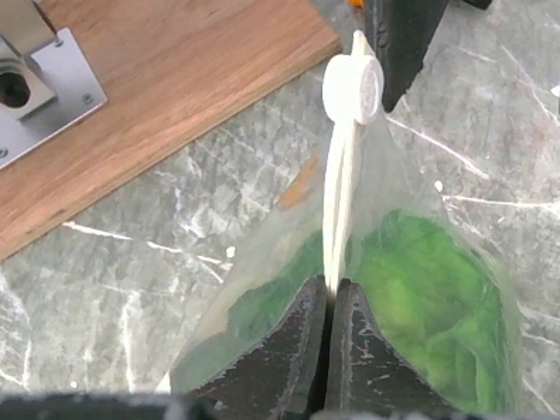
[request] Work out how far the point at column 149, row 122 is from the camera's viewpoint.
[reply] 18.4 inches
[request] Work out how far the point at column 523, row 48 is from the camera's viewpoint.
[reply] 16.3 inches
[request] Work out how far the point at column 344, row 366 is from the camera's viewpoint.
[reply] 3.5 inches
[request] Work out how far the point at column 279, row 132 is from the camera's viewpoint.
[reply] 17.5 inches
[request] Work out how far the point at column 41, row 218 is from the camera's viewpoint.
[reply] 18.0 inches
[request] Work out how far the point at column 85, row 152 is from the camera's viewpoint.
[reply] 18.6 inches
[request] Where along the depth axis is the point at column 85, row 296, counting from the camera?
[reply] 16.9 inches
